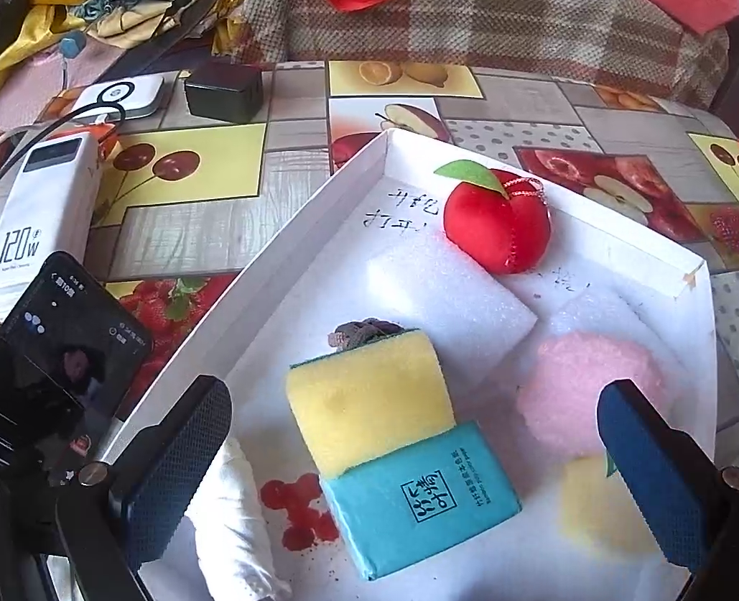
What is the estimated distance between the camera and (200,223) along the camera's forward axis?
28.6 centimetres

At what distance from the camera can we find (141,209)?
291mm

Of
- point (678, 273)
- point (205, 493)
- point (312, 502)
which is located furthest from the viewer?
point (678, 273)

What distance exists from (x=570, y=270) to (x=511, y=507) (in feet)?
0.569

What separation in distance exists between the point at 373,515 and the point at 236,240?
19.0 cm

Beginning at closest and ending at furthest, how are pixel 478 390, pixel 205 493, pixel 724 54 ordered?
pixel 205 493 → pixel 478 390 → pixel 724 54

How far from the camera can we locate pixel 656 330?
0.820ft

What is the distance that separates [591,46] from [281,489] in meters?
0.625

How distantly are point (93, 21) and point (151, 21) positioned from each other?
118mm

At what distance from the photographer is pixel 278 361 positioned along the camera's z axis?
22.9 centimetres

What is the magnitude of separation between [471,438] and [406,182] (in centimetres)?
19.8

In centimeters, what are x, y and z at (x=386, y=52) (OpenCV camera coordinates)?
(1.6, -32.6, 52.0)

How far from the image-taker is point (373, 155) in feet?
0.942

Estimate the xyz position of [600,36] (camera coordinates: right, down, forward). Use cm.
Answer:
(31.0, -35.7, 46.4)

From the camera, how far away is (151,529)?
0.233 ft

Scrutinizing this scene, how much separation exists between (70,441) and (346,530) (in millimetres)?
136

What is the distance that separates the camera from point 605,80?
0.508 metres

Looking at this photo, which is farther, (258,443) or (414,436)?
(258,443)

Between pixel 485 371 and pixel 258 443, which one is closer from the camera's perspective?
pixel 258 443

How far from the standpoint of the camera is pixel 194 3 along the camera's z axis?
0.491 metres

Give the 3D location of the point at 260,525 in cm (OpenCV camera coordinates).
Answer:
(-4.4, 8.8, 15.5)

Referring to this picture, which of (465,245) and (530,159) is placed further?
(530,159)

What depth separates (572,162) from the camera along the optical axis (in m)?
0.355
